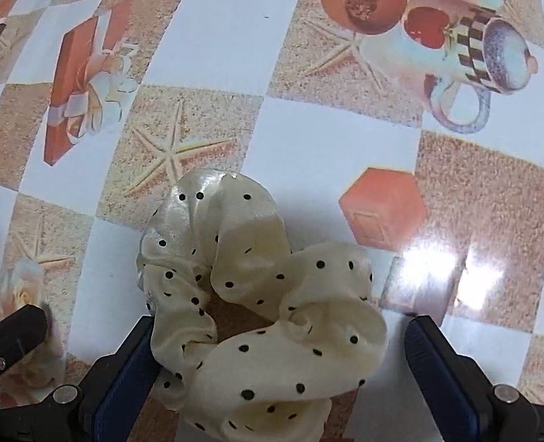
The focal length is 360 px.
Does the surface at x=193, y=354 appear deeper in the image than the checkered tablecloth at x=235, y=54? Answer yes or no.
no
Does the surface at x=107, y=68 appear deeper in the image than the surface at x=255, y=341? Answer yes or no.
yes
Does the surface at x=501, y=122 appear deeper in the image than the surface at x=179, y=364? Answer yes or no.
yes
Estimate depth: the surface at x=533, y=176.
Estimated at 11.6 centimeters.
